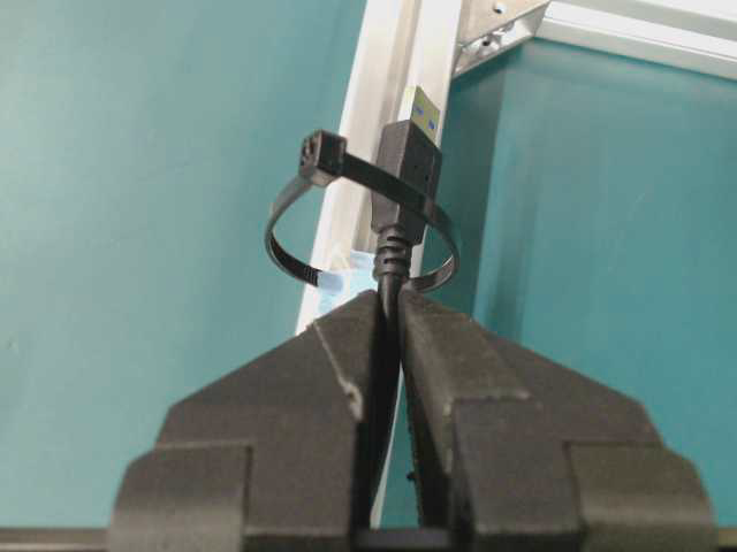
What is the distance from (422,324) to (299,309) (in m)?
0.107

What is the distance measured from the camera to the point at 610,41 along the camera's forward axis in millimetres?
272

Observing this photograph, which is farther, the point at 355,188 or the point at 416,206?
the point at 355,188

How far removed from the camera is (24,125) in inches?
9.34

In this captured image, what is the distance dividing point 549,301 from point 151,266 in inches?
4.84

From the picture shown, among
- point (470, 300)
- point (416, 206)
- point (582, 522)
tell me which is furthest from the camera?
point (470, 300)

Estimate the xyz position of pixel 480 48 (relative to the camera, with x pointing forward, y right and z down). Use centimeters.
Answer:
(26.0, 4.1, -8.3)

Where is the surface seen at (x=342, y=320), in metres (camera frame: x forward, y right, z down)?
(0.125, -0.004, 0.006)

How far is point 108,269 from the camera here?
0.730 feet

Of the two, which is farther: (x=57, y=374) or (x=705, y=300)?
(x=705, y=300)

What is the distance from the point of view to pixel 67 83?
0.245 meters

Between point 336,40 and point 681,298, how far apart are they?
145mm

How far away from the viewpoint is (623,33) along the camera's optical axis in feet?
0.885

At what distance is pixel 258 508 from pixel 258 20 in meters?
0.230

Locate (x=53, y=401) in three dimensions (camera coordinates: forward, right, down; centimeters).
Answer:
(20.7, -8.6, 3.2)

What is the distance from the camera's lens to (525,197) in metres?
0.248

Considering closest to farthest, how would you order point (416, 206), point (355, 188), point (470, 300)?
point (416, 206)
point (355, 188)
point (470, 300)

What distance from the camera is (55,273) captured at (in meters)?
0.220

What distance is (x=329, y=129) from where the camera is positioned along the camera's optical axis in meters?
0.249

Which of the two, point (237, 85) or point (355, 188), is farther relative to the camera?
point (237, 85)

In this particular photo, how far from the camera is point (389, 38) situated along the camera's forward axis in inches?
9.11

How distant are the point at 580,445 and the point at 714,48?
0.247m
